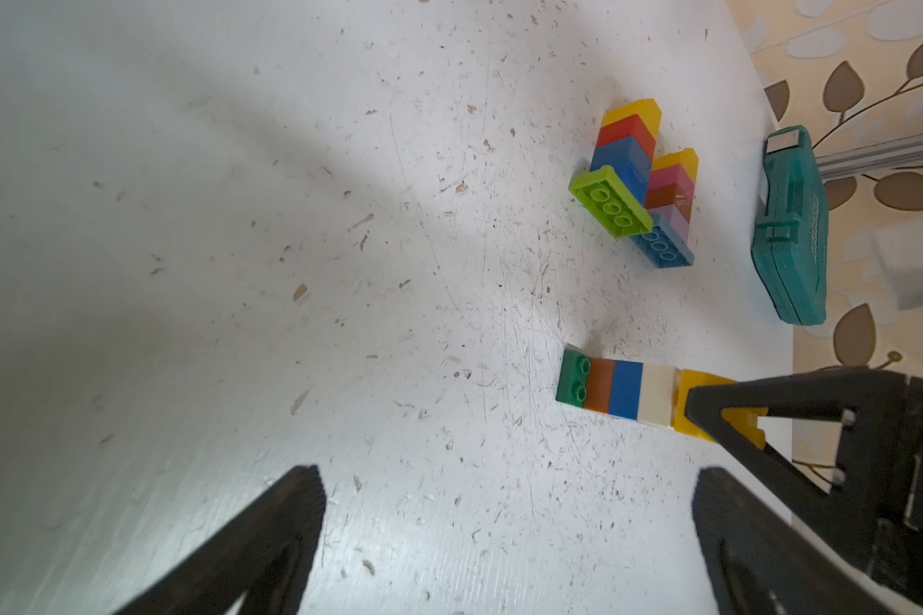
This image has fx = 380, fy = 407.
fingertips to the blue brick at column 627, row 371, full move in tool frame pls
0.070m right, 0.064m down, 0.114m forward
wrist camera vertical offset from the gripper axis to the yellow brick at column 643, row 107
0.060m up
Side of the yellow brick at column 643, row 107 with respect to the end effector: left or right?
Right
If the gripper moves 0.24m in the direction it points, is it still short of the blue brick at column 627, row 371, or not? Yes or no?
No
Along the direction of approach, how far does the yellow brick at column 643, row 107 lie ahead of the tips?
Around 0.246m
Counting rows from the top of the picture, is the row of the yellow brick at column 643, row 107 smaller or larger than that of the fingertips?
Smaller
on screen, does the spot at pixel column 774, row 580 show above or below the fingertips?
Below
